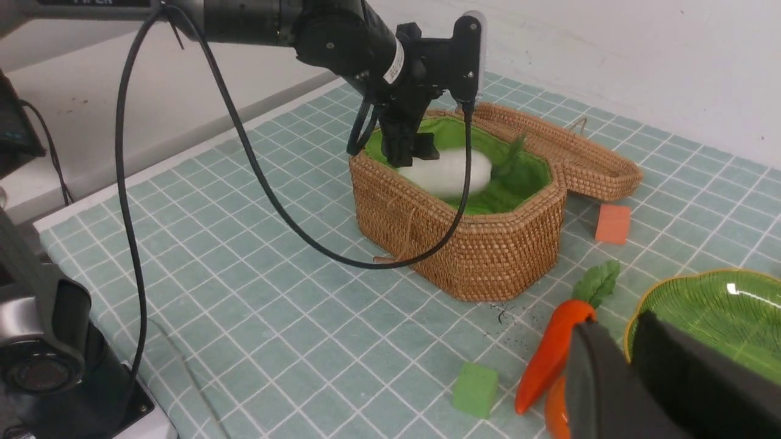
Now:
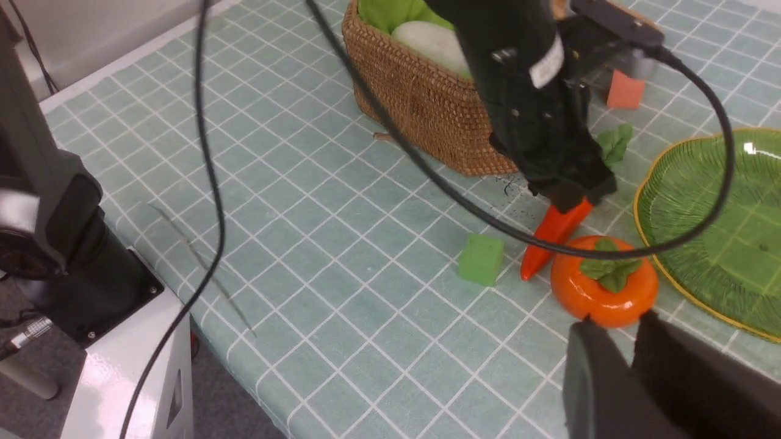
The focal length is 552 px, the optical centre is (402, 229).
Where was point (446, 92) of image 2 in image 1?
[443, 223]
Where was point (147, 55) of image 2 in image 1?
[162, 172]
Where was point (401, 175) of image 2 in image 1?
[398, 298]
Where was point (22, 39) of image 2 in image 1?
[45, 152]
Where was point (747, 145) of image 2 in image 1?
[730, 285]
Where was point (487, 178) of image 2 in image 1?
[482, 305]
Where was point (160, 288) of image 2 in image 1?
[150, 406]
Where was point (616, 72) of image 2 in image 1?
[603, 208]
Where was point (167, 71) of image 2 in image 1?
[180, 188]
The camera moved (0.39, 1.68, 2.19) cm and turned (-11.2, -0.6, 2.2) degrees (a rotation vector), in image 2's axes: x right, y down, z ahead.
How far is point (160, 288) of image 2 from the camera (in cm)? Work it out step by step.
Match in image 1: (150, 406)
Lens distortion: small
Without the rotation = (150, 406) rotated by (11.2, 0.6, -2.2) degrees = (172, 301)
Parallax in y = 301 - 288 = 13 px
Pixels from centre = 301 - 229 = 72 px
Depth = (focal length × move down - pixels from centre × move ahead) / parallax = (552 × 1.68 - 72 × 2.19) / 13 = (927.36 - 157.68) / 13 = 769.68 / 13 = 59.2 cm
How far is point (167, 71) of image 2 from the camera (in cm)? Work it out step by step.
Match in image 1: (180, 188)
Lens distortion: small
Without the rotation = (180, 188) rotated by (11.2, 0.6, -2.2) degrees = (176, 86)
Parallax in y = 86 - 71 = 15 px
Pixels from centre = 86 - 229 = -143 px
Depth = (focal length × move down - pixels from centre × move ahead) / parallax = (552 × 1.68 - (-143) × 2.19) / 15 = (927.36 - (-313.17)) / 15 = 1240.53 / 15 = 82.7 cm
